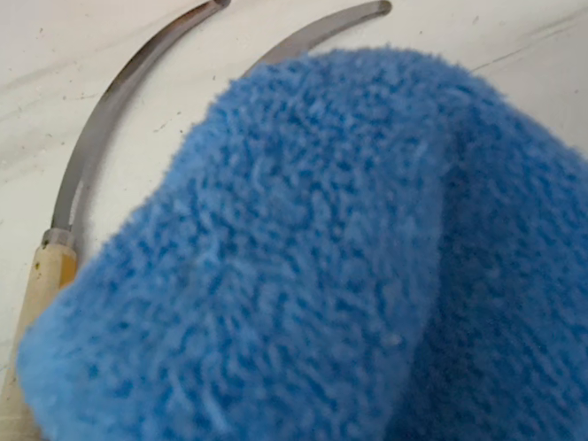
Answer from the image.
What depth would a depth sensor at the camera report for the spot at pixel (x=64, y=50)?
38.6 cm
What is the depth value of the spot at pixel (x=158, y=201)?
7.4 cm
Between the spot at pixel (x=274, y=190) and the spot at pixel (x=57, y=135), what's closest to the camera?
the spot at pixel (x=274, y=190)
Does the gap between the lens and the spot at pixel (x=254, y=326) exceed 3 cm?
yes
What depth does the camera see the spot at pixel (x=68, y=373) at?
6.6 cm
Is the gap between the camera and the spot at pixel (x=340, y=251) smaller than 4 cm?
no
